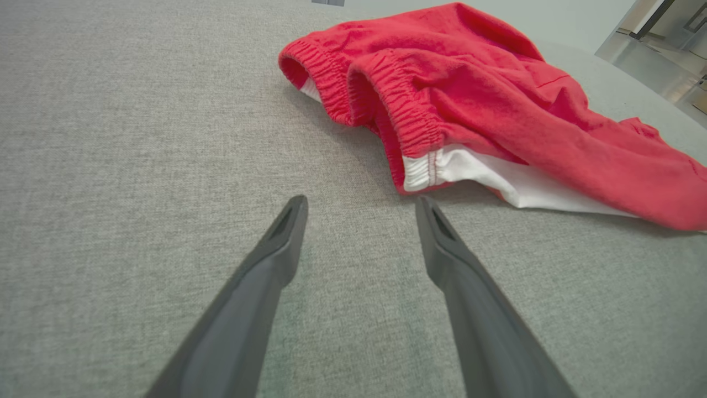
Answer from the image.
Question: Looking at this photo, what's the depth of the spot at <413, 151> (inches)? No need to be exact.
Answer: I'd say 5 in.

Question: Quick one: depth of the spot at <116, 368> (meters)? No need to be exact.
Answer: It's roughly 0.09 m from the lens.

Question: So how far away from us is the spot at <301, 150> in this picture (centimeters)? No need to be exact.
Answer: The camera is 16 cm from the spot at <301, 150>.

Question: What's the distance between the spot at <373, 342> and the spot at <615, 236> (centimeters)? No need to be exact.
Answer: They're about 18 cm apart.

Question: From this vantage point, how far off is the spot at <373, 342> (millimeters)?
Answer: The camera is 110 mm from the spot at <373, 342>.

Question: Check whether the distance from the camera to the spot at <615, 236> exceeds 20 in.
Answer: nope

